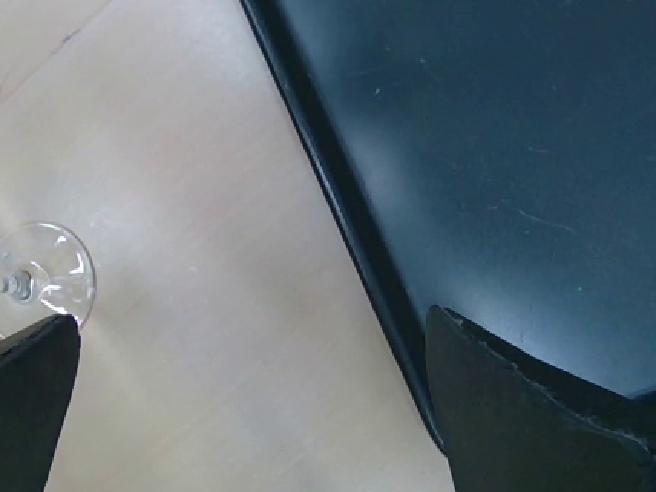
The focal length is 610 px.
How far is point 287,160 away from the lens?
0.297 m

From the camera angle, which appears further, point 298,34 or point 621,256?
point 298,34

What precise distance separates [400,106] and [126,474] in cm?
22.5

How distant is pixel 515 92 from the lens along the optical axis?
28.5 centimetres

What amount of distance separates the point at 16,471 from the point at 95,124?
0.788ft

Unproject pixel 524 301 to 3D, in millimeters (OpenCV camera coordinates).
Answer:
(87, 24, 277)

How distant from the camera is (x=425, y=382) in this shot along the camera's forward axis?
0.260 meters

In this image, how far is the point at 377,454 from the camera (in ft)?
0.917

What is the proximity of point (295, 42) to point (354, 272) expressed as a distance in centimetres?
11.8

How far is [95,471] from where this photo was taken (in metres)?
0.296

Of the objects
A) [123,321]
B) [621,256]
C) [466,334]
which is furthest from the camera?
[123,321]

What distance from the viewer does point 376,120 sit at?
293mm

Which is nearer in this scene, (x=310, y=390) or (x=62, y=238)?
(x=310, y=390)

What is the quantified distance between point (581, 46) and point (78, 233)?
26.0cm

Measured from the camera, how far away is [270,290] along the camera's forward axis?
0.293m

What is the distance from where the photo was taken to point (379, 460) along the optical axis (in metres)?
0.279

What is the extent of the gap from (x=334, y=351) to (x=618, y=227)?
0.447ft

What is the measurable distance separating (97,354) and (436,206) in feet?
0.603

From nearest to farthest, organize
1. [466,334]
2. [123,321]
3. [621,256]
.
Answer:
[466,334]
[621,256]
[123,321]

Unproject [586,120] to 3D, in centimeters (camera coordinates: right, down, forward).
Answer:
(11.5, -5.6, 28.0)

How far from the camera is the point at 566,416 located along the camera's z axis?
8.5cm

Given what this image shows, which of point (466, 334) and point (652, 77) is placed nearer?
point (466, 334)

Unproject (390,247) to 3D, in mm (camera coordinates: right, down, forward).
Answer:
(28, 1, 286)
